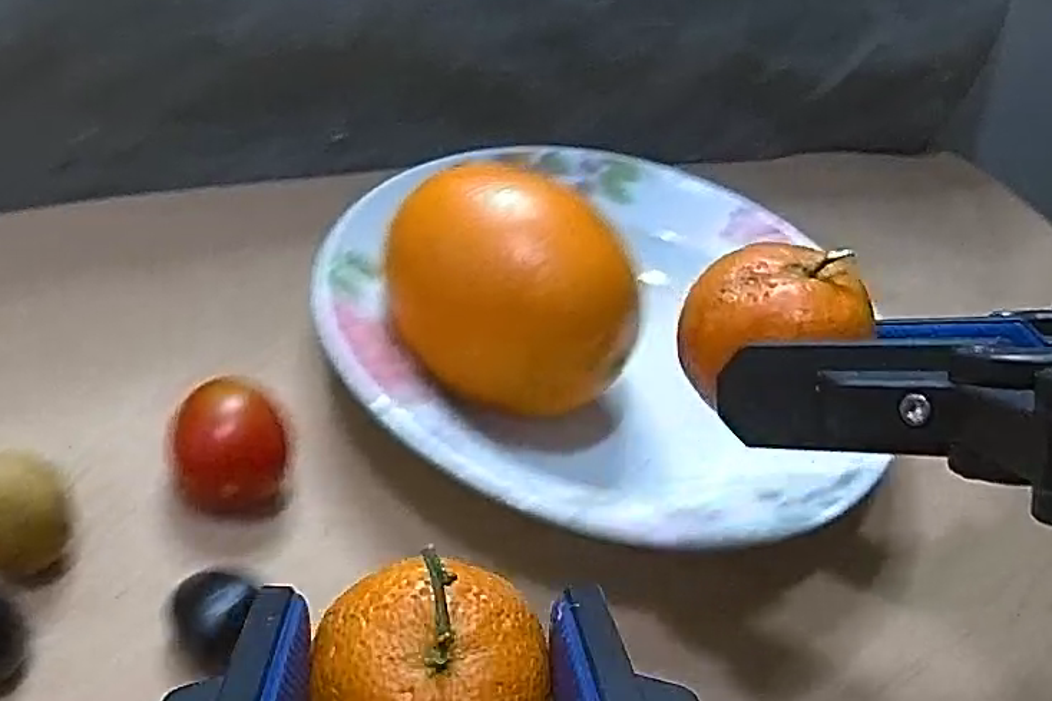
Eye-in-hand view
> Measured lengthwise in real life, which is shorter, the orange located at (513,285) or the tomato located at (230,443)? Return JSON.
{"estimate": "tomato"}
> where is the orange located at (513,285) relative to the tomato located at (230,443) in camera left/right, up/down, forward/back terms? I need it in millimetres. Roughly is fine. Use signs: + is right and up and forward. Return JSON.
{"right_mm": 67, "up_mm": 38, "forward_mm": 10}
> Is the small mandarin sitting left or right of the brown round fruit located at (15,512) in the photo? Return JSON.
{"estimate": "right"}
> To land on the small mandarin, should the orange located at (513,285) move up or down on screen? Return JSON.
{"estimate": "down"}
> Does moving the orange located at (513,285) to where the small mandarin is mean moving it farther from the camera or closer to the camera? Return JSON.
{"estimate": "closer"}
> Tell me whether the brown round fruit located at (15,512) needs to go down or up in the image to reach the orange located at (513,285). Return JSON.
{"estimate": "up"}
